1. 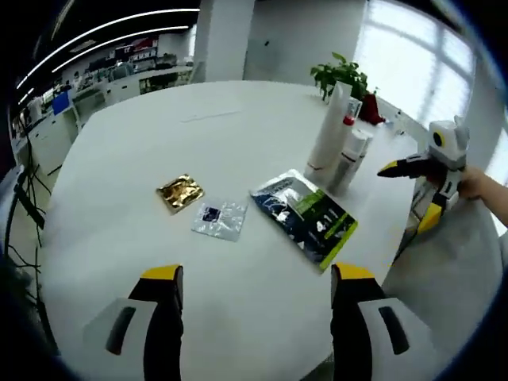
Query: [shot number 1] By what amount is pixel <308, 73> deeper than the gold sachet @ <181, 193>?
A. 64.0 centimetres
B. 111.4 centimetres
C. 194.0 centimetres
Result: C. 194.0 centimetres
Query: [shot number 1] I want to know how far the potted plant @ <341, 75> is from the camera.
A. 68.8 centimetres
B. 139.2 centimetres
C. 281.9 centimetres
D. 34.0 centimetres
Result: A. 68.8 centimetres
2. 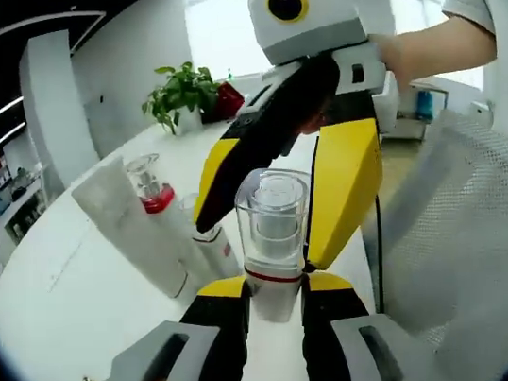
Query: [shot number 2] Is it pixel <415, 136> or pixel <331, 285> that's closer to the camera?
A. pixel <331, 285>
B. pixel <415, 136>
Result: A. pixel <331, 285>
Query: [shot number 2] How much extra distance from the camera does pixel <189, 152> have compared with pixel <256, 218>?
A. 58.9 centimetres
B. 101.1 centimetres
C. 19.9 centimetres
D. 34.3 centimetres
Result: A. 58.9 centimetres
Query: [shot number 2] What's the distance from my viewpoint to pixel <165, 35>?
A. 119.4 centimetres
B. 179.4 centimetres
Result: B. 179.4 centimetres
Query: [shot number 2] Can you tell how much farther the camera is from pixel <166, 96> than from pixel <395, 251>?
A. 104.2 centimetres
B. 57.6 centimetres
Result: B. 57.6 centimetres
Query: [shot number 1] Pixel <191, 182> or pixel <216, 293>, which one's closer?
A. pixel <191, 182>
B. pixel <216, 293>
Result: B. pixel <216, 293>
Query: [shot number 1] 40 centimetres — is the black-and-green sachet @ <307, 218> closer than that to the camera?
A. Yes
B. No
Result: A. Yes
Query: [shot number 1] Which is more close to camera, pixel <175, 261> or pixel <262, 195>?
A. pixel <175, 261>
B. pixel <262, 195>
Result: A. pixel <175, 261>
